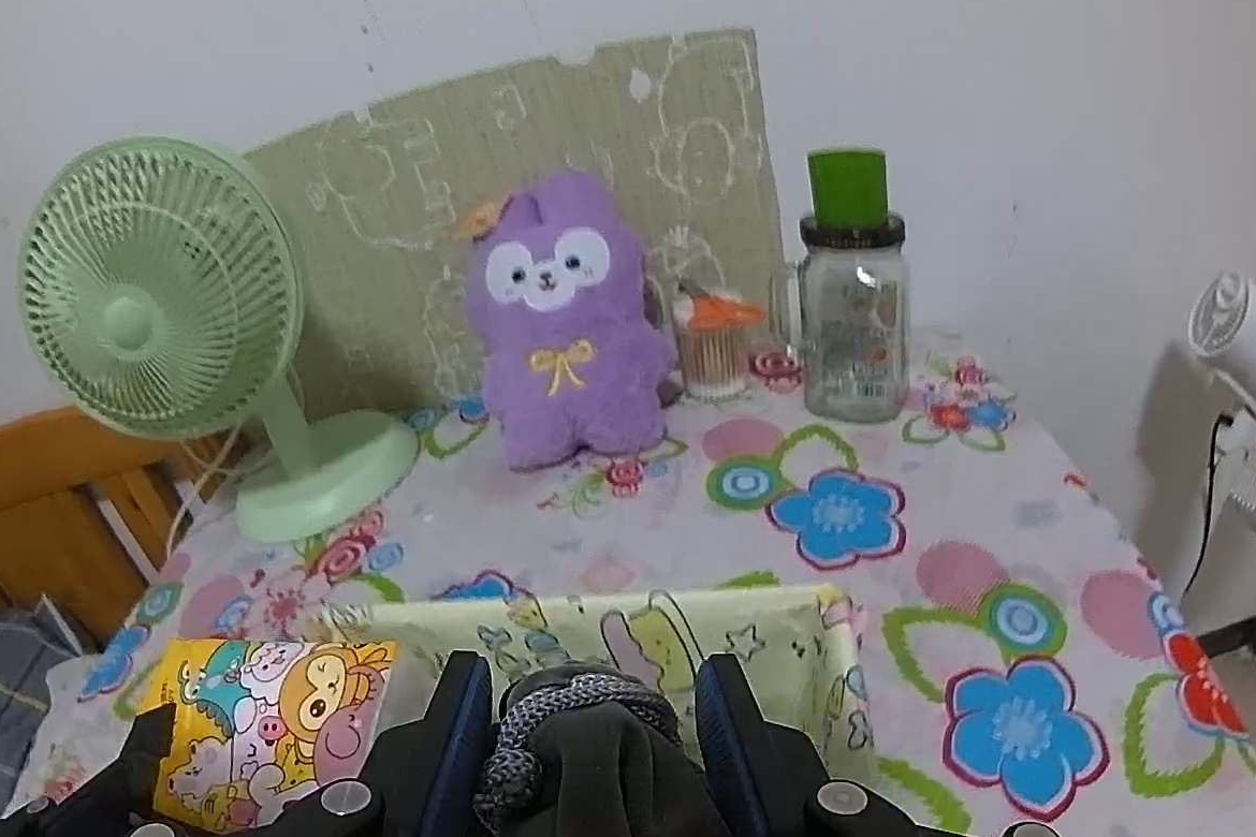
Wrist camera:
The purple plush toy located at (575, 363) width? 12.0 centimetres
